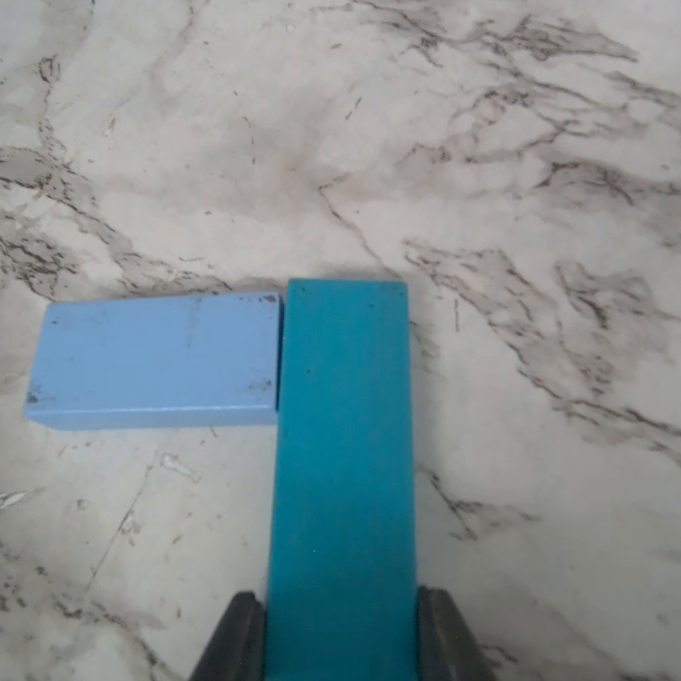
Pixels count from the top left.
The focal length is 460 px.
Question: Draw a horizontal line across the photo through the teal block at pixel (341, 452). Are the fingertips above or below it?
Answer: Below.

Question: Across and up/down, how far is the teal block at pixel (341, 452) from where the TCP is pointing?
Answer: 0.2 centimetres to the right, then 2.8 centimetres up.

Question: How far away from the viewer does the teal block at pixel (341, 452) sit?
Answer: Roughly 9.7 centimetres.

